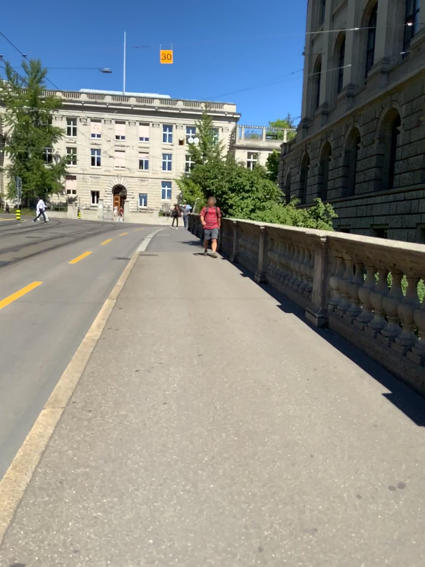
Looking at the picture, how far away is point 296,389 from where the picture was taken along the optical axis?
351 centimetres

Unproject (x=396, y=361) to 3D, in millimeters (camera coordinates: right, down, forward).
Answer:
(1476, 639, 3797)

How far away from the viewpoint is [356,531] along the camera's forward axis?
201 centimetres

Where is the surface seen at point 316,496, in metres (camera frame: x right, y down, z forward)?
(0.49, 1.03, 2.25)

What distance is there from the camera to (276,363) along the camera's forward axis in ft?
13.3

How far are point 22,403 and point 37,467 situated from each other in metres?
1.01

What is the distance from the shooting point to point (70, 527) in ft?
6.59

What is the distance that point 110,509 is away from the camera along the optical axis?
2.13 m

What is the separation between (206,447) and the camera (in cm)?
270

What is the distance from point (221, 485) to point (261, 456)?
36cm

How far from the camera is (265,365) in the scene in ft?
13.2

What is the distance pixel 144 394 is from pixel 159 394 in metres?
0.11

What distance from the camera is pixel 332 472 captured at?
8.05ft

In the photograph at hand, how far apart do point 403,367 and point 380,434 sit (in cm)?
100

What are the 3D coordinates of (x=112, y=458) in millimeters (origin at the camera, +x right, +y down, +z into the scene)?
(-545, 958, 2551)

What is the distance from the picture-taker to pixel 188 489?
90.3 inches
